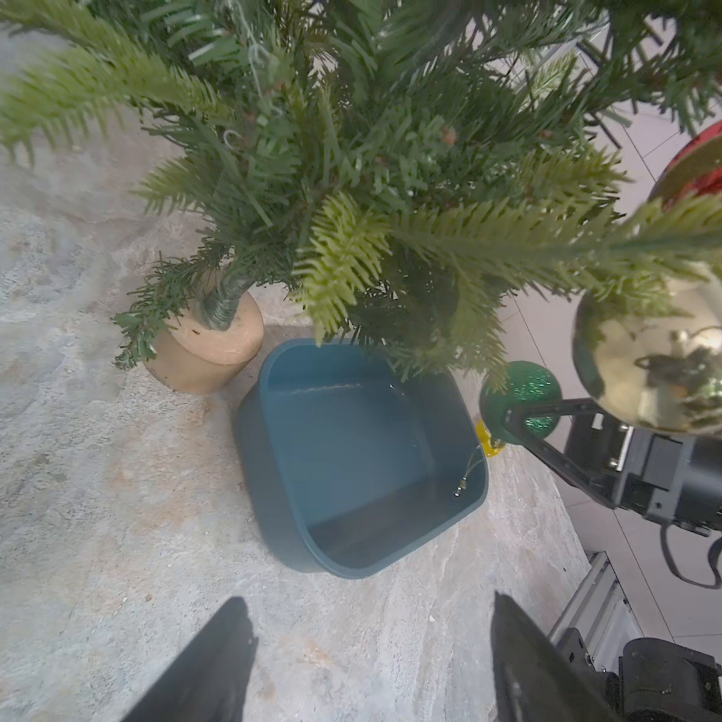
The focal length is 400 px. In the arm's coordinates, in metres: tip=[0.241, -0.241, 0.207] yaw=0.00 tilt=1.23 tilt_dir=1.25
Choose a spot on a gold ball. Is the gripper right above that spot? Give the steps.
Gold ball: at (684, 372)
Spot straight below the gripper: (131, 652)
Offset right in the picture ~ 0.049 m
Offset up in the picture ~ 0.049 m
Picture right, in the arm's axes = (cos(yaw), sin(yaw)) = (cos(0.00), sin(0.00)) = (1.000, 0.000)
Picture up, in the arm's axes = (-sin(yaw), cos(yaw)) = (0.000, 1.000)
Move = offset right * picture right + offset up * picture up = 0.049 * (1.000, 0.000) + 0.049 * (0.000, 1.000) = (0.049, 0.049) m
Target = tip + move = (0.241, -0.241) + (0.049, 0.049) = (0.290, -0.192) m
Distance to move = sqrt(0.049**2 + 0.049**2) = 0.069 m
Lined up (within 0.02 m)? 0.069 >= 0.02, so no
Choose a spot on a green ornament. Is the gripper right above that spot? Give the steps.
Green ornament: at (531, 384)
Spot straight below the gripper: (131, 652)
Offset right in the picture ~ 0.171 m
Offset up in the picture ~ 0.150 m
Picture right, in the arm's axes = (cos(yaw), sin(yaw)) = (cos(0.00), sin(0.00)) = (1.000, 0.000)
Picture up, in the arm's axes = (-sin(yaw), cos(yaw)) = (0.000, 1.000)
Move = offset right * picture right + offset up * picture up = 0.171 * (1.000, 0.000) + 0.150 * (0.000, 1.000) = (0.171, 0.150) m
Target = tip + move = (0.241, -0.241) + (0.171, 0.150) = (0.412, -0.091) m
Distance to move = sqrt(0.171**2 + 0.150**2) = 0.227 m
Lined up (within 0.02 m)? 0.227 >= 0.02, so no
